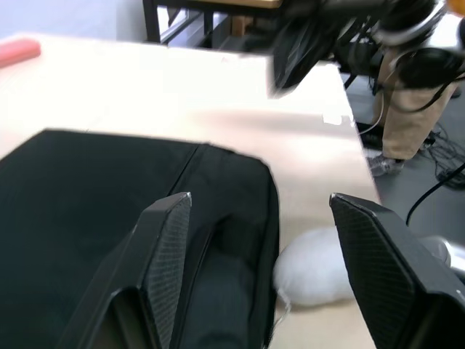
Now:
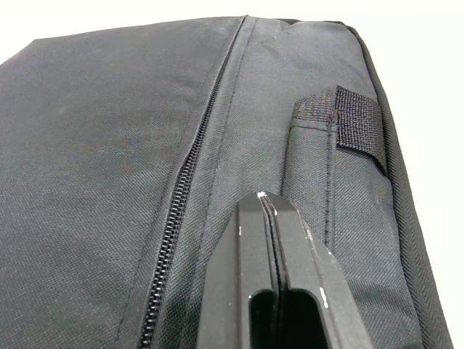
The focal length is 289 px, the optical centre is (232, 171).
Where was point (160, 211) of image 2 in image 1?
[110, 293]
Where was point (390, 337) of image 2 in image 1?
out of view
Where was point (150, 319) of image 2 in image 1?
out of view
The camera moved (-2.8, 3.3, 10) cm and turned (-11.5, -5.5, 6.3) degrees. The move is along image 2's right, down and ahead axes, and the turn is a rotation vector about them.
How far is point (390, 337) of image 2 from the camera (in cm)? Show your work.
Match in image 1: out of view, so can't triangulate
Depth by eye ≈ 8.0 cm
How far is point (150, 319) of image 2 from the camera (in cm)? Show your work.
Match in image 1: out of view, so can't triangulate
Depth by eye ≈ 7.4 cm
